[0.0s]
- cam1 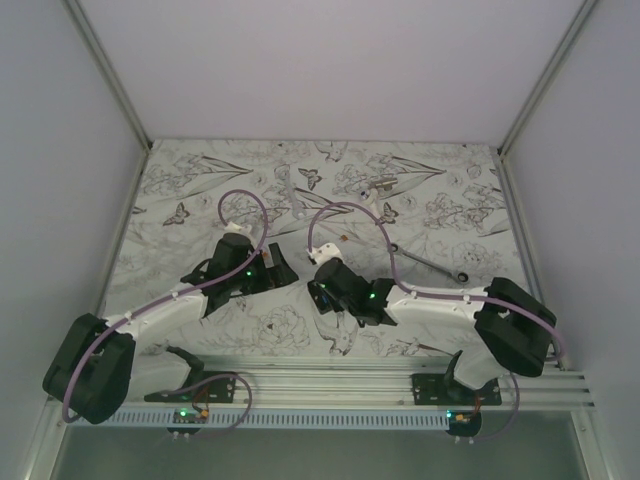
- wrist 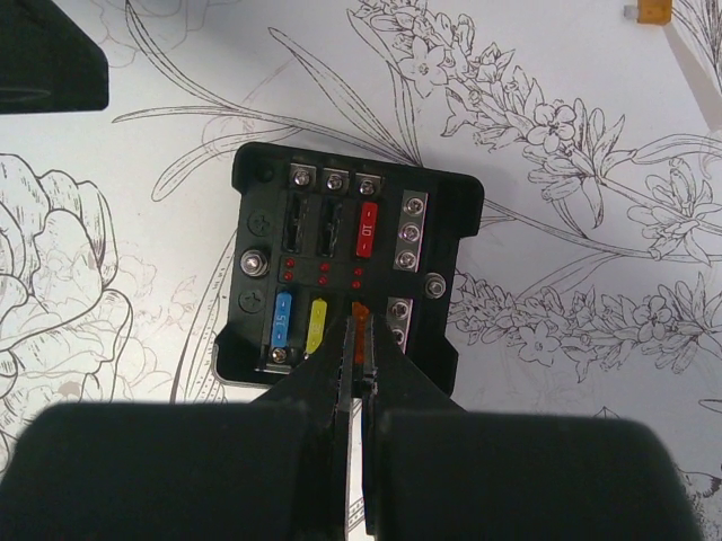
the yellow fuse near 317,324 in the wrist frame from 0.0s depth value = 158 millimetres
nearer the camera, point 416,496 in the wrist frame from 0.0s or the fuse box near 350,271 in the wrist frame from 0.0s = point 416,496 in the wrist frame from 0.0s
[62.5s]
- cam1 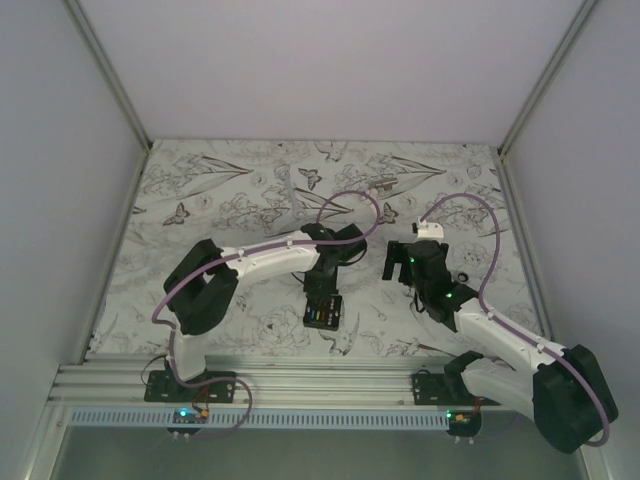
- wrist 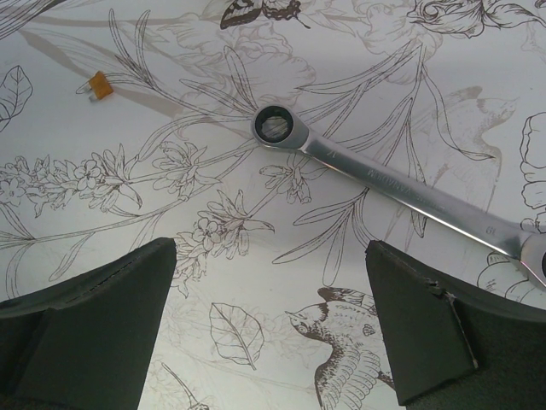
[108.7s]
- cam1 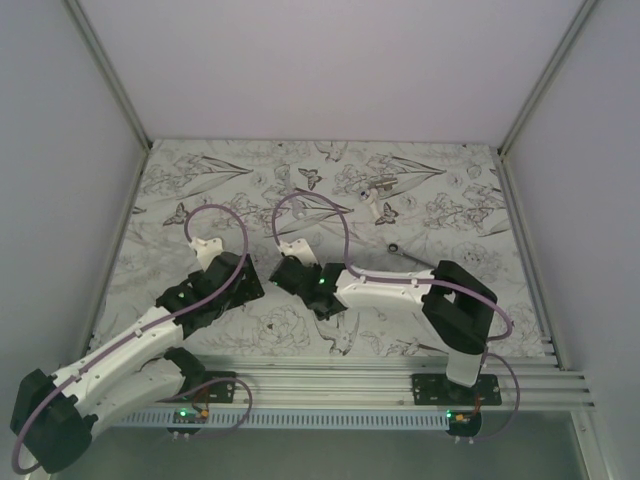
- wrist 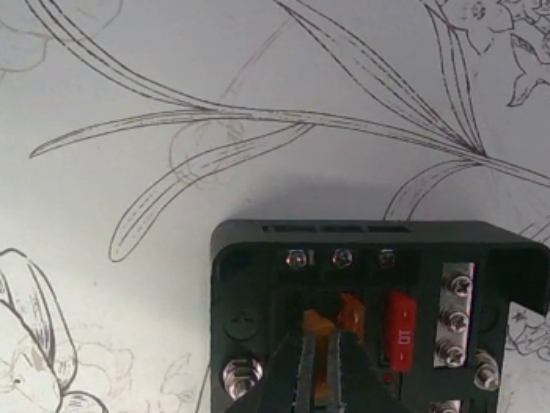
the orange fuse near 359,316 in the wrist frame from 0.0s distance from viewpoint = 138 millimetres
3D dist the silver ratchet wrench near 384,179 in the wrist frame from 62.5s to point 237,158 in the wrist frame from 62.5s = 101 millimetres
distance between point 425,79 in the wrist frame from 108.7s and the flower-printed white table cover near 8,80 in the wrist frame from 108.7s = 110 millimetres
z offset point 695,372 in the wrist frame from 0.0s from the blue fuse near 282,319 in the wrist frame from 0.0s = 55 millimetres
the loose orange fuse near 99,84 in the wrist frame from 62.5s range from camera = 251 millimetres
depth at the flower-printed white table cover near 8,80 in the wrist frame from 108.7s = 164 millimetres
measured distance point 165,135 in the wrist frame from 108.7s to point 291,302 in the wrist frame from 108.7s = 56 millimetres
